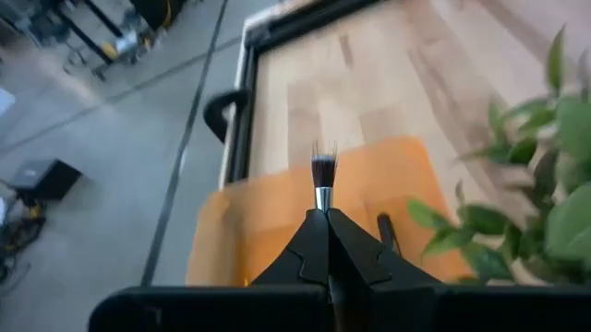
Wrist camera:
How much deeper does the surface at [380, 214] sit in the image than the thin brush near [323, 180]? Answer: Roughly 0.5 ft farther from the camera.
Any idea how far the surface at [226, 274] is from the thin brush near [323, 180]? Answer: Approximately 0.6 ft.
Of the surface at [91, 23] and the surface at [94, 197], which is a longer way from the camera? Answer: The surface at [91, 23] is more distant.
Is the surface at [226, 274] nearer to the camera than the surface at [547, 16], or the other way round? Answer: Looks like the surface at [226, 274].
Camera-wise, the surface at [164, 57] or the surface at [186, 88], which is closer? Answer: The surface at [186, 88] is closer.
